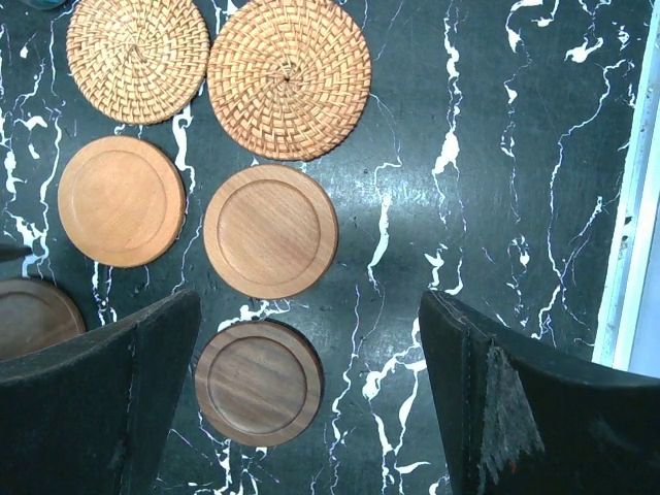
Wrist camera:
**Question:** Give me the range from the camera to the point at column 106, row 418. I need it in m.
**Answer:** 0.084 m

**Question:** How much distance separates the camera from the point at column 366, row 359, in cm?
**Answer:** 27.7 cm

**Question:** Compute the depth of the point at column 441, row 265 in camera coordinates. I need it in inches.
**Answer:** 10.5 in

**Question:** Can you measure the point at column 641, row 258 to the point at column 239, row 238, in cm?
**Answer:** 26.2 cm

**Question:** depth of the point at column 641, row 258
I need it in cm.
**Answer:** 26.0 cm

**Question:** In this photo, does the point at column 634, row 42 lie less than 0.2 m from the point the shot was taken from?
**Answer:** Nope

